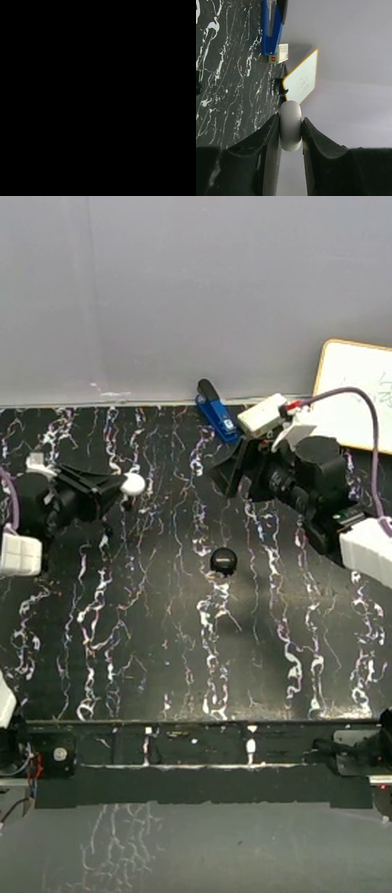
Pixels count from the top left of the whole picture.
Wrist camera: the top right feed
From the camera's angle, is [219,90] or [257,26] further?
[257,26]

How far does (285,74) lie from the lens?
0.753 m

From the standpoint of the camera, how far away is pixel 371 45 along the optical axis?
0.579m

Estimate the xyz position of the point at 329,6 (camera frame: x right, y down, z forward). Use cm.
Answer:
(9.5, -24.5, 42.4)

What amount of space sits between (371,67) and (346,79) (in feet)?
0.551

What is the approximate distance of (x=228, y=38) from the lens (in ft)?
0.857

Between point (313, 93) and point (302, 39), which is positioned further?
point (313, 93)

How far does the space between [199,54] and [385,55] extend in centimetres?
65.4

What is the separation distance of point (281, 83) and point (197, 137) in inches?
17.16

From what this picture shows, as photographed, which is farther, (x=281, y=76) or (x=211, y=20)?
(x=281, y=76)

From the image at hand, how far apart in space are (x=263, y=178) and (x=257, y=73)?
35.6cm

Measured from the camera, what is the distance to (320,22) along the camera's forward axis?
1.607 feet

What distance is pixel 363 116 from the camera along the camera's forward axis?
0.855m

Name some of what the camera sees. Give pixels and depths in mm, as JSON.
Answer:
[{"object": "whiteboard", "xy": [303, 79], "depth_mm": 712}, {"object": "white round charging case", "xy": [290, 128], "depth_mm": 136}]

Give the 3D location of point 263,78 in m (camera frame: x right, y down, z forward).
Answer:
(-0.086, -0.056, 0.450)

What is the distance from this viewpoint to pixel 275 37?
41.1 cm

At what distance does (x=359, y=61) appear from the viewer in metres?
0.702

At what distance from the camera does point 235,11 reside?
27.6 cm
